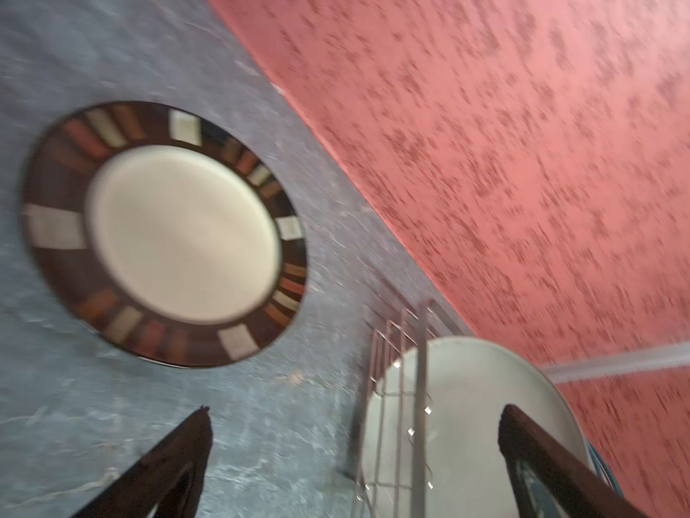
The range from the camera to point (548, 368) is 82.9 cm.
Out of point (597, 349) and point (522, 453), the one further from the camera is point (597, 349).
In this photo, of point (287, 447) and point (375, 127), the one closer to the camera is point (287, 447).
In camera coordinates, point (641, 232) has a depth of 50.2 cm.
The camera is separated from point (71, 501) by 16.9 cm.
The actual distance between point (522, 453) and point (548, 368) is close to 95.9 cm.
